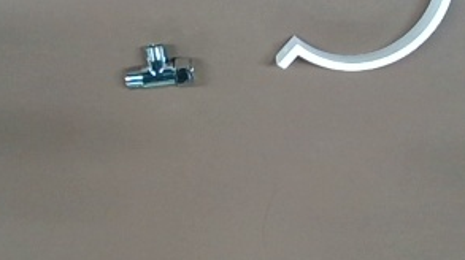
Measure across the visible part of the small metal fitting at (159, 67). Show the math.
True size ≈ 3.6 cm
Opposite edges: (159, 45), (159, 86)
Apparent size = 86 − 45 = 41 px
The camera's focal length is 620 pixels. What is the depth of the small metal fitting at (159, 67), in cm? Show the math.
Depth = focal length × true size ÷ apparent size = 620 × 3.6 ÷ 41 = 54.4 cm
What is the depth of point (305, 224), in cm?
57.1
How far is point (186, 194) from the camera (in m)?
0.570
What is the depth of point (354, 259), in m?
0.577
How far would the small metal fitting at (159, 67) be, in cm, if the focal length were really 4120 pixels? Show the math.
Depth = focal length × true size ÷ apparent size = 4120 × 3.6 ÷ 41 = 361.8 cm
